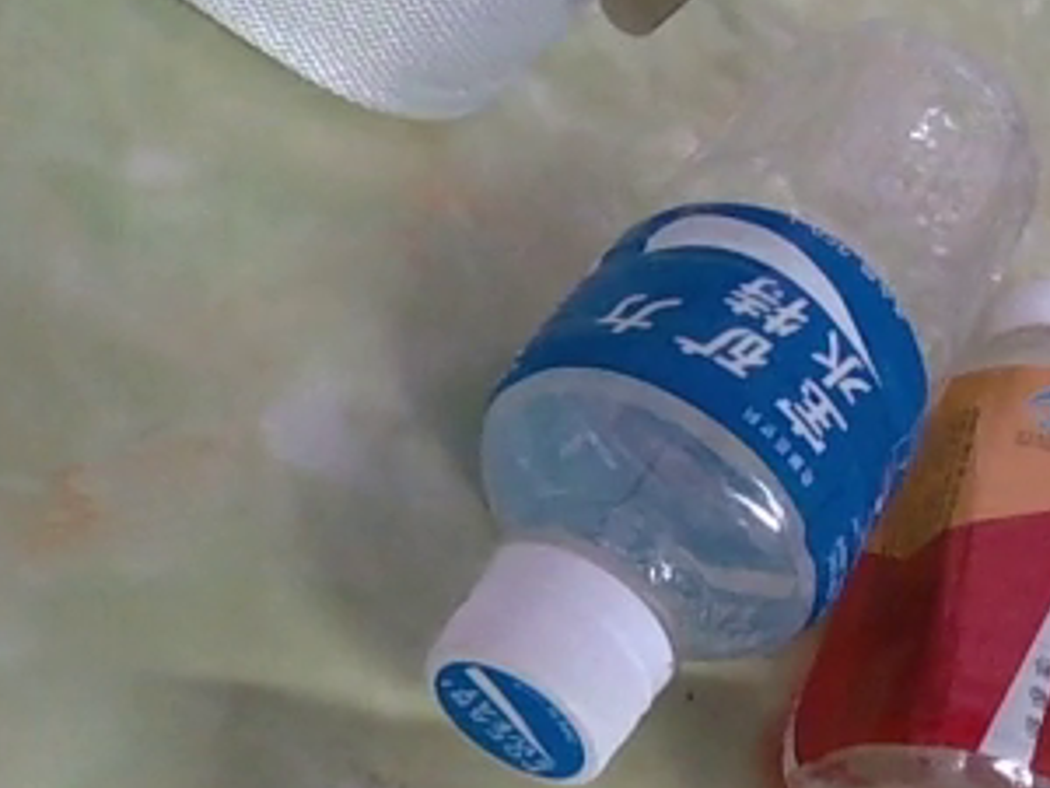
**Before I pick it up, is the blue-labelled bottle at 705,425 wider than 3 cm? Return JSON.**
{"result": true}

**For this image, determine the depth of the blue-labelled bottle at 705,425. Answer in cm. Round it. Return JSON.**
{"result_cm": 19}

